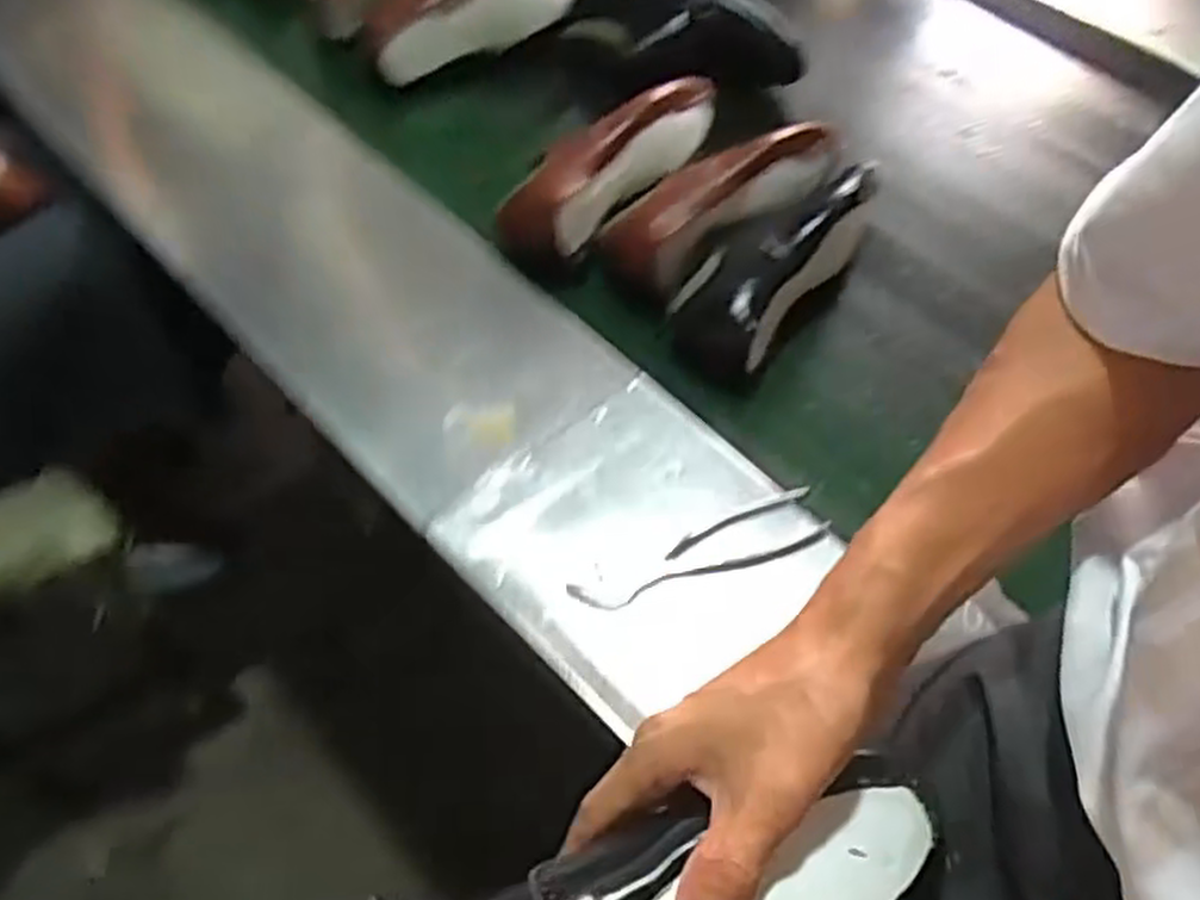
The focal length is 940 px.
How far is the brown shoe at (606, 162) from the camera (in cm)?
90.6
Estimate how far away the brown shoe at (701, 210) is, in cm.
88.5
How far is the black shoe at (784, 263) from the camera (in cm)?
85.5
